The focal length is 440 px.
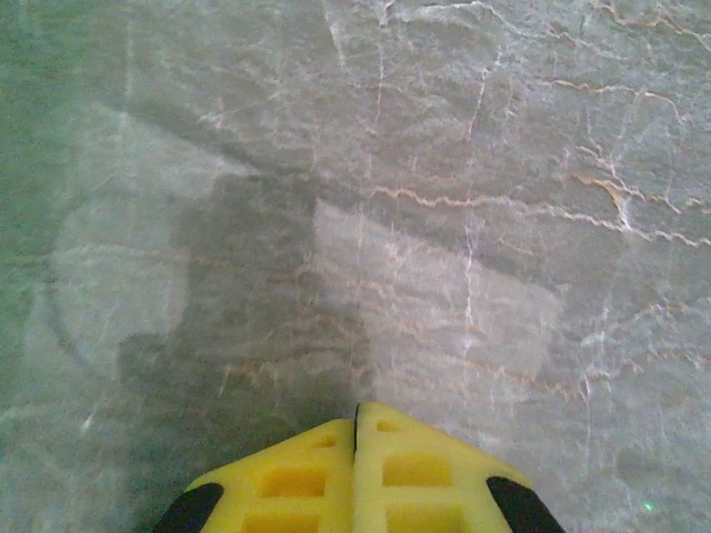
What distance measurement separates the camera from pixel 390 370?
0.341 ft

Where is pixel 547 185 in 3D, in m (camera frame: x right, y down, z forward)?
(0.049, -0.020, 0.109)

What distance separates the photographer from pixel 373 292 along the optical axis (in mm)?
101

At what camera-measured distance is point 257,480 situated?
6.4 cm

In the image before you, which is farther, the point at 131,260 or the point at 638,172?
the point at 638,172

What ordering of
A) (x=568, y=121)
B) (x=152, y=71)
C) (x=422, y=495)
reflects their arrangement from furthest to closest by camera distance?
1. (x=568, y=121)
2. (x=152, y=71)
3. (x=422, y=495)

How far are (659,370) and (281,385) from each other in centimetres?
10.5

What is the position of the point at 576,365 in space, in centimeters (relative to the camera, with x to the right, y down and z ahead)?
(6.0, 2.6, 11.6)

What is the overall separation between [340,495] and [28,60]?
0.311 ft

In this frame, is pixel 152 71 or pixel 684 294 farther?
pixel 684 294

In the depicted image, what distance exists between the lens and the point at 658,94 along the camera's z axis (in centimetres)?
11.3

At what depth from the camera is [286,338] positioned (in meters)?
0.098

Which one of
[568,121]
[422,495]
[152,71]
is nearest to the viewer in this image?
[422,495]

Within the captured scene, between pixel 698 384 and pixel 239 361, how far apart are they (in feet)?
0.425

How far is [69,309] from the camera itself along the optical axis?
0.286 feet

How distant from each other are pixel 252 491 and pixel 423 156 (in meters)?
0.076

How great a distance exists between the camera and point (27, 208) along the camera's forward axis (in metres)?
0.084

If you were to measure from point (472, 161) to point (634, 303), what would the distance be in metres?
0.062

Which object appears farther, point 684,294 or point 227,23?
point 684,294

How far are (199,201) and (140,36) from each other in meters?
0.034

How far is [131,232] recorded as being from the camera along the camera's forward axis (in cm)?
8.9

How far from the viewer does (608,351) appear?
11.8cm

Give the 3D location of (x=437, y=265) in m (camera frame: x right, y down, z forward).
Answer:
(0.021, 0.000, 0.104)
